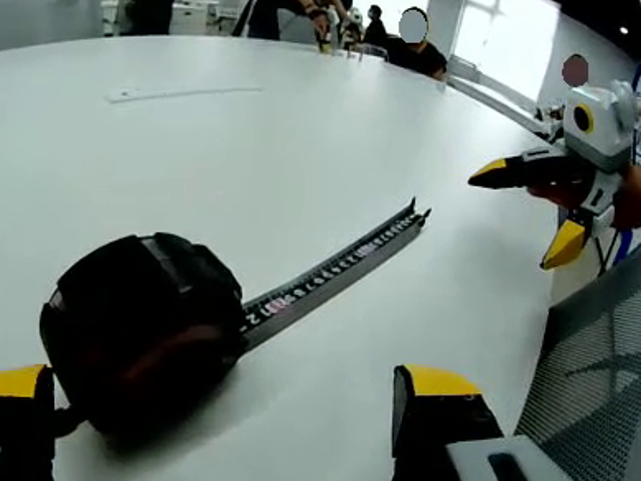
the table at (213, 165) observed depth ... 0.34m
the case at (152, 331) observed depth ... 0.10m
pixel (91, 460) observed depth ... 0.11m
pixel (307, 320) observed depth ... 0.22m
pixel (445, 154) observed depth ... 0.61m
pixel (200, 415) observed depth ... 0.15m
